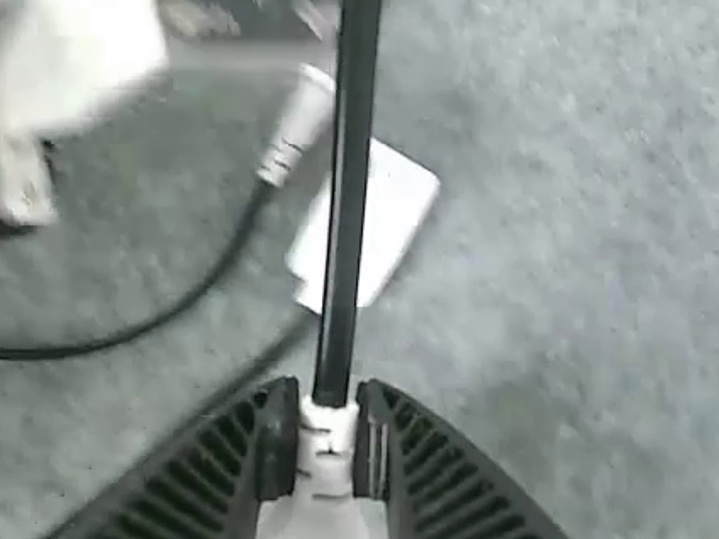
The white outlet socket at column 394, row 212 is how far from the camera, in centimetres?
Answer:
roughly 27.5cm
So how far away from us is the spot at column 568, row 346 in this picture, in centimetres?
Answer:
roughly 27.8cm
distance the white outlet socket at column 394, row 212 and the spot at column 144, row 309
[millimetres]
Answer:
roughly 92mm
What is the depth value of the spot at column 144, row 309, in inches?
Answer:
roughly 9.9in
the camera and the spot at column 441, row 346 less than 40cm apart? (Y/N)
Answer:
Y
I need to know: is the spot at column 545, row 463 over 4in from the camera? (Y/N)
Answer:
Y
